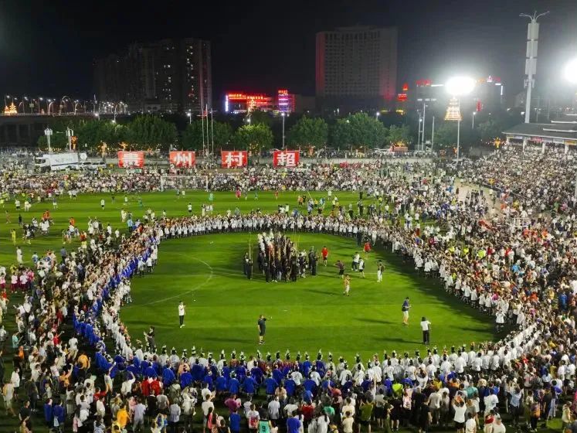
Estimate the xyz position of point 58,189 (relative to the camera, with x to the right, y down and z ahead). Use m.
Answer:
(-22.36, -2.59, 52.33)

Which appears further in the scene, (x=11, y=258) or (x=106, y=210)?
(x=106, y=210)

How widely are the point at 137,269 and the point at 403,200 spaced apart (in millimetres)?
23728

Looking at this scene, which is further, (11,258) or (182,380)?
(11,258)

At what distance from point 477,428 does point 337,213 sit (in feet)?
90.6

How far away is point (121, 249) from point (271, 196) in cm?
2486

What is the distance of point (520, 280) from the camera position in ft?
76.7

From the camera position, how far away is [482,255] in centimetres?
2724

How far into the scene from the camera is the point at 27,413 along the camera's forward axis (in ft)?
42.4

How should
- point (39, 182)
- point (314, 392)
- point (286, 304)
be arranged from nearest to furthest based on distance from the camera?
1. point (314, 392)
2. point (286, 304)
3. point (39, 182)

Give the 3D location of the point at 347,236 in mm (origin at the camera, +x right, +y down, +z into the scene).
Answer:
(3907, 1295, 35415)

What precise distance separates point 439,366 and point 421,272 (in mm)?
12302

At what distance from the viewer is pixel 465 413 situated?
506 inches

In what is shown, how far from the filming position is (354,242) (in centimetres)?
3392

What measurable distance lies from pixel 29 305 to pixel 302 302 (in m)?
10.6

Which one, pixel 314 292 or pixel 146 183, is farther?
pixel 146 183

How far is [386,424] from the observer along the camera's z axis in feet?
43.7

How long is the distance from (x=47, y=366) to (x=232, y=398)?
594 centimetres

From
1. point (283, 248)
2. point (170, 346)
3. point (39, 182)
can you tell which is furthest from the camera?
point (39, 182)

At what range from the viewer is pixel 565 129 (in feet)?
210

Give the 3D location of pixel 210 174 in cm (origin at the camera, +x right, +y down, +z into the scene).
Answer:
(-851, -459, 5883)

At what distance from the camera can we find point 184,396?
13.2 meters

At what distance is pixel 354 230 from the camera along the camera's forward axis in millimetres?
34947
